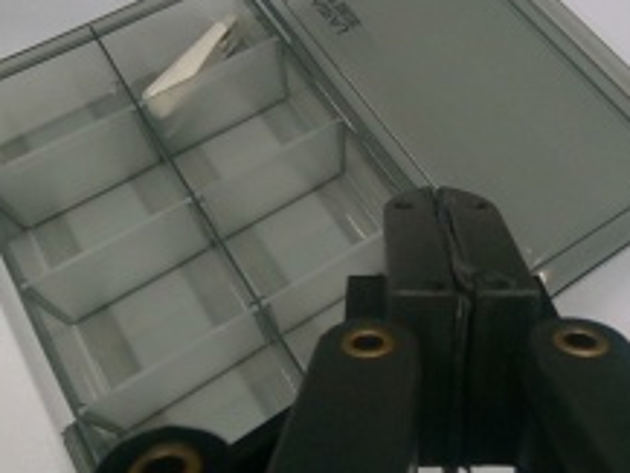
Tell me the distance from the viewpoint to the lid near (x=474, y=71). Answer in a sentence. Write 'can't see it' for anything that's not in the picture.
The camera is 29.8 centimeters from the lid near (x=474, y=71).

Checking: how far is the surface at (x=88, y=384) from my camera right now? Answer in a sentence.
The surface at (x=88, y=384) sits about 24.9 centimeters away.

